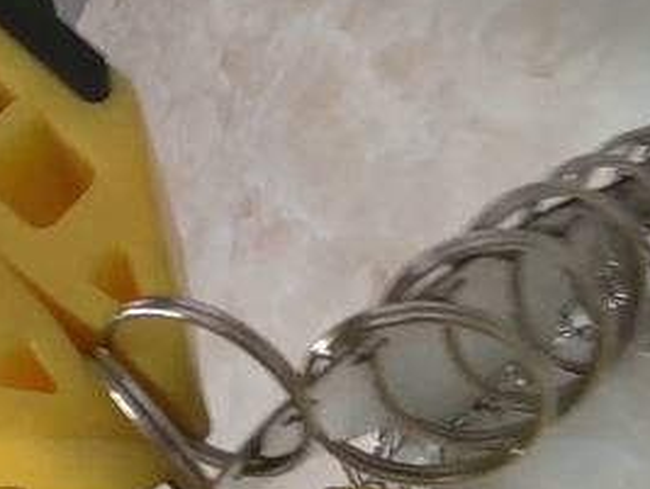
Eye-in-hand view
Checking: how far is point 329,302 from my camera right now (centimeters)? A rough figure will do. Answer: 31
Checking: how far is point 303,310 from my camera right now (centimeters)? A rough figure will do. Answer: 32
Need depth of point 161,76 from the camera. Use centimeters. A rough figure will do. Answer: 50
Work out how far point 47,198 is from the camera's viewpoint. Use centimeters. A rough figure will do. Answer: 10
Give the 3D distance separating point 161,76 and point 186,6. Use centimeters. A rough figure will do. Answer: 4
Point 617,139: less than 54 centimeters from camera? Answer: Yes
